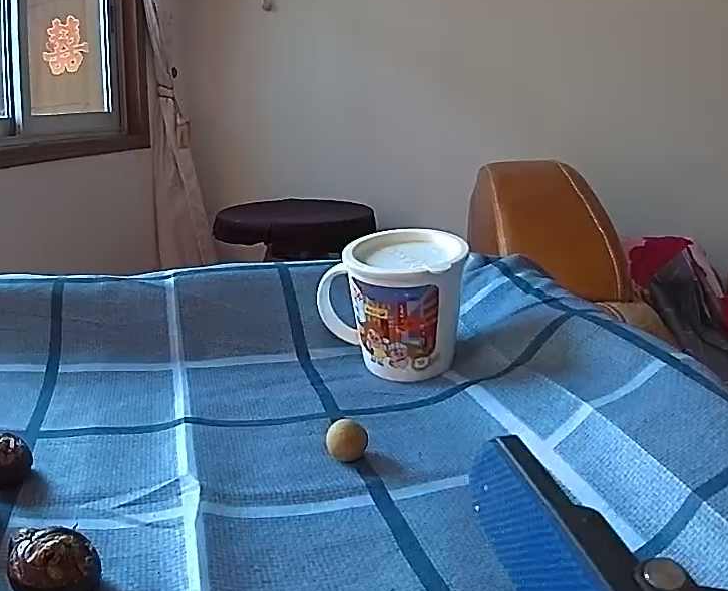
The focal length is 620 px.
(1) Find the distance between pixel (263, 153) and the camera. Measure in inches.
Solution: It's roughly 103.8 inches from the lens.
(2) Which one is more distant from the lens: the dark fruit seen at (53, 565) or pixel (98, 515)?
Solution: Pixel (98, 515) is further away.
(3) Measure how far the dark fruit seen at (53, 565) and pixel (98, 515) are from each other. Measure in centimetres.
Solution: Around 7.3 centimetres.
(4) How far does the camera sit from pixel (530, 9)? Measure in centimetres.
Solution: Somewhere near 225.1 centimetres.
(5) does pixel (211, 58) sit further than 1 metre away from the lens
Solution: Yes
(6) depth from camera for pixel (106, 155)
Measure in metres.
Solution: It's 2.150 metres away.
